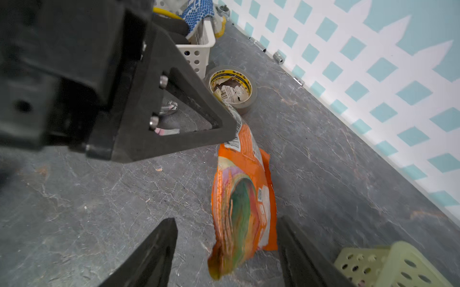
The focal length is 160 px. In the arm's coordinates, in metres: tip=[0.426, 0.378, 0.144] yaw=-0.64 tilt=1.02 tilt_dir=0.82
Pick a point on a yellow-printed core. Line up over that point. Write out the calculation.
Yellow-printed core: pixel (232, 89)
Where the gripper would land: (225, 231)
Gap right in the picture ≈ 0.027 m
Gap up in the picture ≈ 0.223 m
Picture right, in the arm's axes = (cos(yaw), sin(yaw)) = (cos(-0.64), sin(-0.64)) = (0.802, -0.597)
Picture up, in the arm's axes = (-sin(yaw), cos(yaw)) = (0.597, 0.802)
Move = gap right · picture right + gap up · picture up = 0.027 · (0.802, -0.597) + 0.223 · (0.597, 0.802) = (0.155, 0.163) m
New position = tip + move = (0.426, 0.378) + (0.155, 0.163) = (0.581, 0.541) m
Length of the move = √(0.155² + 0.163²) = 0.225 m
Lined up already (within 0.02 m)? 0.225 ≥ 0.02, so no
